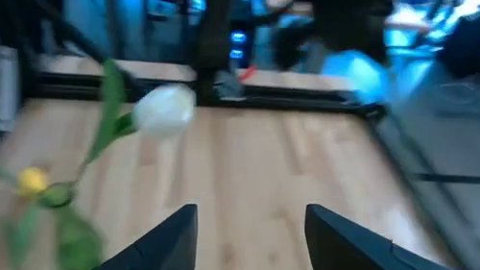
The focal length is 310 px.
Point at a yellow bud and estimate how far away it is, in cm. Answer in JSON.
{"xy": [32, 178], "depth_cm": 46.0}
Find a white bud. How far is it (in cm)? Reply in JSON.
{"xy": [161, 111], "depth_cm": 18.6}
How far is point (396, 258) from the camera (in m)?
0.068
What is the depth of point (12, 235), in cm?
41.5
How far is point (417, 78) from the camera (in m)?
2.844
